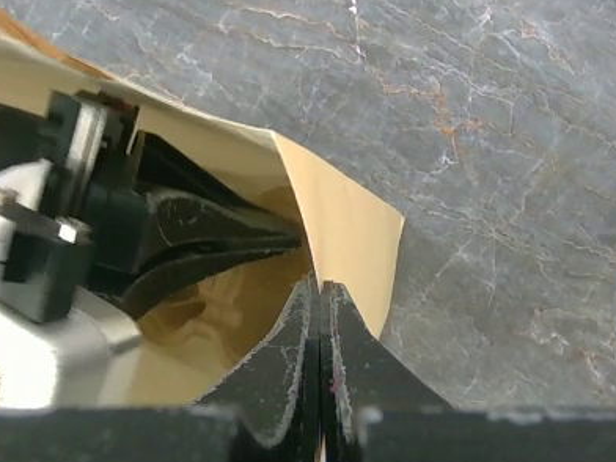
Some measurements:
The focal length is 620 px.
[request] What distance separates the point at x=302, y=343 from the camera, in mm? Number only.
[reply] 104
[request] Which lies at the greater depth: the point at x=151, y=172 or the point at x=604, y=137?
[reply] point at x=604, y=137
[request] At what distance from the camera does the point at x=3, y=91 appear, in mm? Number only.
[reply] 225
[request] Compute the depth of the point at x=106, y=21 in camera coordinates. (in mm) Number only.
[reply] 478
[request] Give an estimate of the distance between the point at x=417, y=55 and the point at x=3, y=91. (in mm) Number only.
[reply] 271
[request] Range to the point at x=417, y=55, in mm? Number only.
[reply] 411
